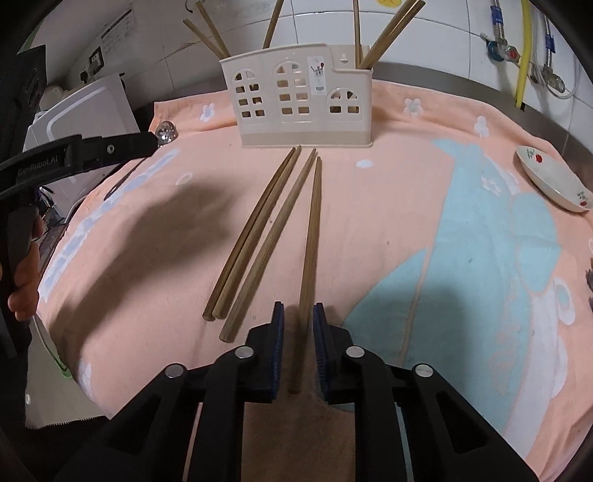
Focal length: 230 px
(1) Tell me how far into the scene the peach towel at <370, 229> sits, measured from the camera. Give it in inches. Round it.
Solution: Approx. 7 inches.
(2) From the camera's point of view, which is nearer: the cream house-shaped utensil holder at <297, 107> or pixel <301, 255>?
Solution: Pixel <301, 255>.
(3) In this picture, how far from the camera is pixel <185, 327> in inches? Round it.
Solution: Approx. 5 inches.
